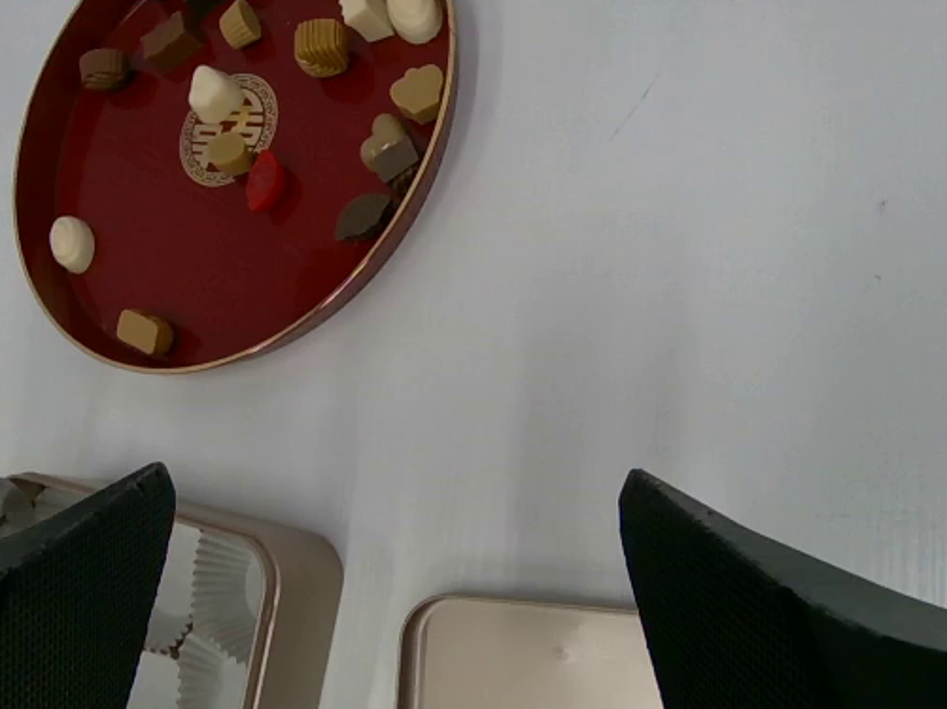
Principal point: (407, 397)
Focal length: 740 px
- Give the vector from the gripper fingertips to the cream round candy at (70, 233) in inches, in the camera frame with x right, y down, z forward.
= [-8.1, -4.7, 12.0]
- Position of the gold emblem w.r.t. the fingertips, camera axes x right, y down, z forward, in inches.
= [-3.3, -7.0, 10.8]
